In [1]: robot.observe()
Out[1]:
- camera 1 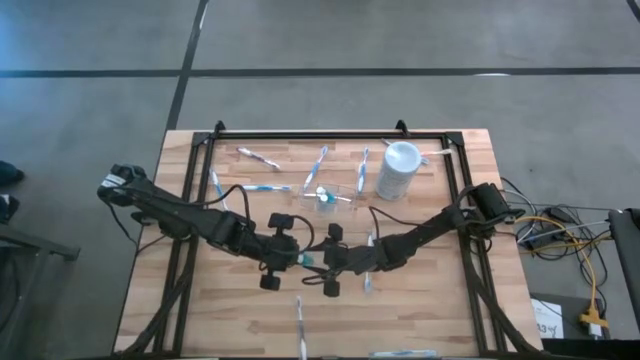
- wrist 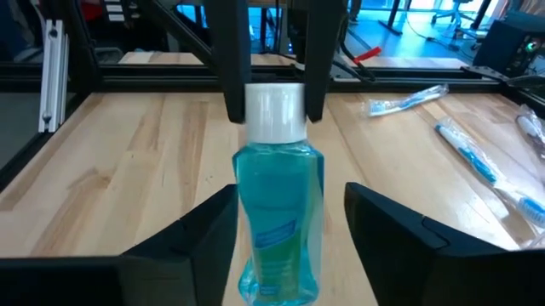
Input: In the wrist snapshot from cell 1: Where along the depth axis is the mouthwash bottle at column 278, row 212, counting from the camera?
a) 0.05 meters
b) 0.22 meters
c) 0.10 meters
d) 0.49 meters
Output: c
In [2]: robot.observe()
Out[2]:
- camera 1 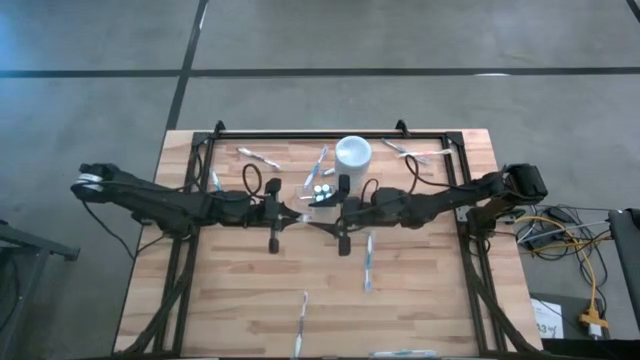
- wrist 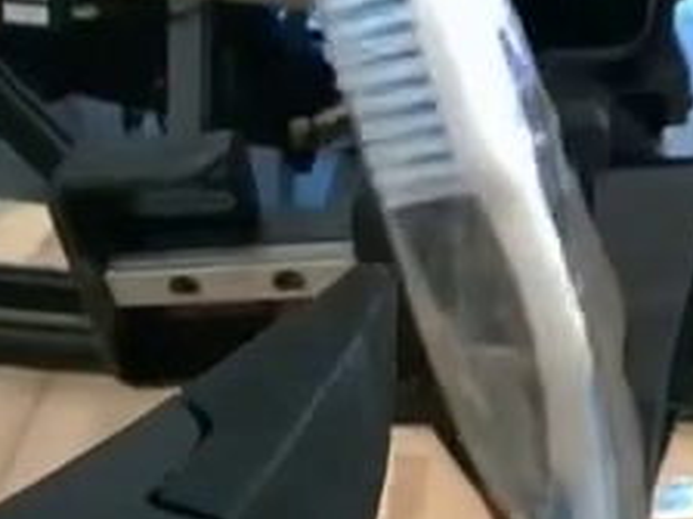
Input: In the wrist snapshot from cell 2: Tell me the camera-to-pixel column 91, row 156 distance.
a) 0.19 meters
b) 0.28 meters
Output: a
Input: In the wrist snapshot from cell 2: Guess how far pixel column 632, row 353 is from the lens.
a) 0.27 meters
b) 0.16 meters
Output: b
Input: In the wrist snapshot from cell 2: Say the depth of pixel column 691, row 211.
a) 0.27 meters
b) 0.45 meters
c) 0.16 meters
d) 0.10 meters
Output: c
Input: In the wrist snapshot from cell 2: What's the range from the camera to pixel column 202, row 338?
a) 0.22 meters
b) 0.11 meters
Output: a
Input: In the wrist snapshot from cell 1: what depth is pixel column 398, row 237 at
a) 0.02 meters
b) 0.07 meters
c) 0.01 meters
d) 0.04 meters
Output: b
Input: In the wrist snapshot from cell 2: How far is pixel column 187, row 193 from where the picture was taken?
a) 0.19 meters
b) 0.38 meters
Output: a
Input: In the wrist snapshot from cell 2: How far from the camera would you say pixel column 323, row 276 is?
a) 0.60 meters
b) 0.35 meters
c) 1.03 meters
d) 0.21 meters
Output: d
